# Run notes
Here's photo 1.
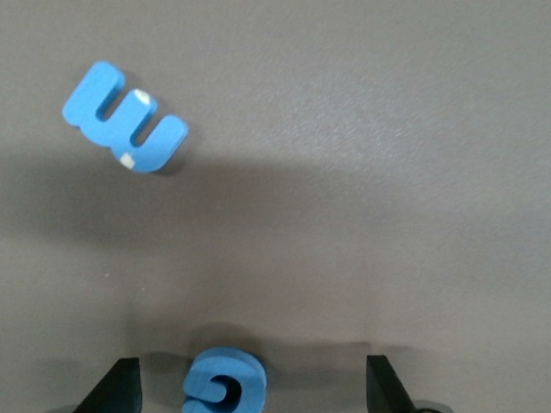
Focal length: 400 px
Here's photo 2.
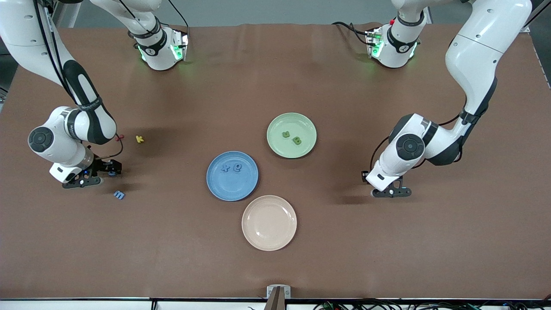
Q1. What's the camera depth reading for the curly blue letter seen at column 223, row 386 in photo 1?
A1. about 145 mm

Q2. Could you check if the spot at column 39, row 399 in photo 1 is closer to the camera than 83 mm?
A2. nope

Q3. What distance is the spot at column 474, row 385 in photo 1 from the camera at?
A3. about 155 mm

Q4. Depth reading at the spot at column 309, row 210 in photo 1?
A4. about 146 mm

